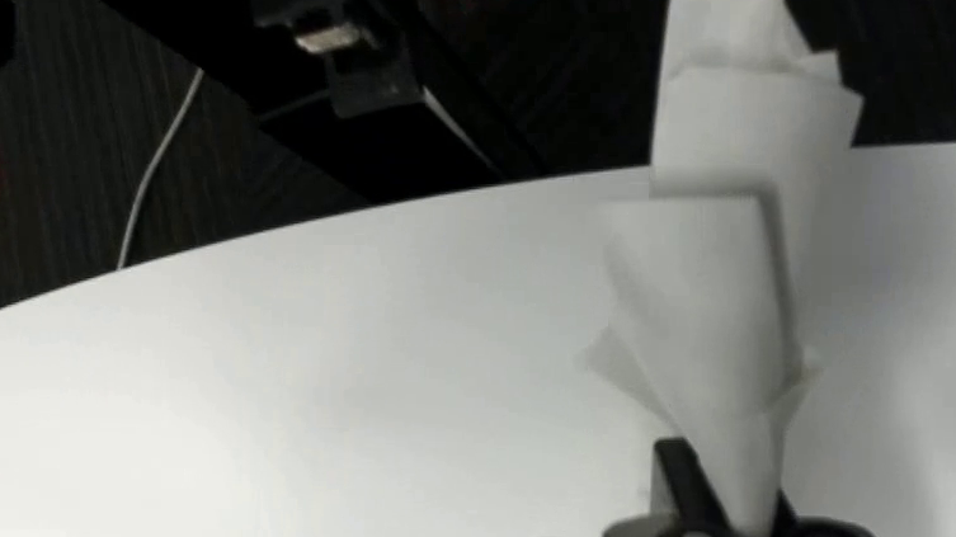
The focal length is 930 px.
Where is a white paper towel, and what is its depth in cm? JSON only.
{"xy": [698, 348], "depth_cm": 15.9}
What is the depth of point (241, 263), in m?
0.288
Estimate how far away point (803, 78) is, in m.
0.157
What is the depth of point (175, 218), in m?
1.303
